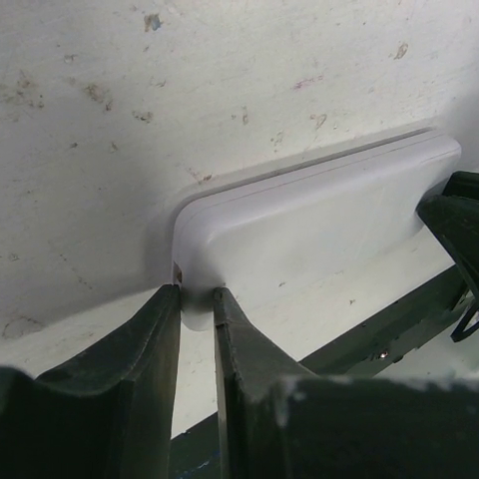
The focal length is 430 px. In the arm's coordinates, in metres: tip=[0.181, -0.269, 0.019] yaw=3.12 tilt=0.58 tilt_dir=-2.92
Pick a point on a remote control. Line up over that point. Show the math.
Remote control: pixel (320, 214)
Going straight down, the gripper lands at: (197, 293)
Offset right in the image: about 0.047 m
Offset up in the image: about 0.019 m
Image right, in the arm's axes = (cos(yaw), sin(yaw)) = (cos(3.12), sin(3.12)) = (-1.000, 0.022)
Image up, in the arm's axes = (-sin(yaw), cos(yaw)) = (-0.022, -1.000)
Move = offset right * image right + offset up * image up = 0.047 * (-1.000, 0.022) + 0.019 * (-0.022, -1.000) = (-0.047, -0.018) m
New position = tip + move = (0.181, -0.269) + (-0.047, -0.018) = (0.134, -0.287) m
Length of the move = sqrt((-0.047)^2 + (-0.018)^2) = 0.050 m
Already lined up (within 0.02 m)? 0.050 >= 0.02, so no
